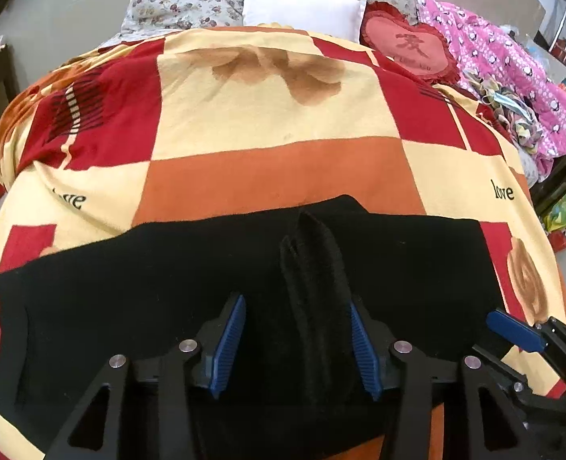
how far apart the spot at [323, 134] and the single upstanding ridge at pixel [313, 283]
Options: 0.28 m | 0.16 m
0.16 m
The spot at [323, 134] vs the spot at [277, 341]: is the first one farther from the camera?
Options: Yes | No
Yes
What is the distance between the camera and the single upstanding ridge at pixel [313, 283]?
Options: 0.12 m | 0.07 m
0.12 m
How far away from the viewer does the spot at [410, 224] sit?
Options: 0.15 m | 0.08 m | 0.02 m | 0.04 m
0.15 m
What's the z-distance of the spot at [100, 268] from the camera?
Options: 0.24 m | 0.16 m | 0.10 m | 0.07 m
0.10 m
What depth would a depth sensor at the camera report for the spot at [384, 343]?
Options: 0.04 m | 0.08 m
0.08 m
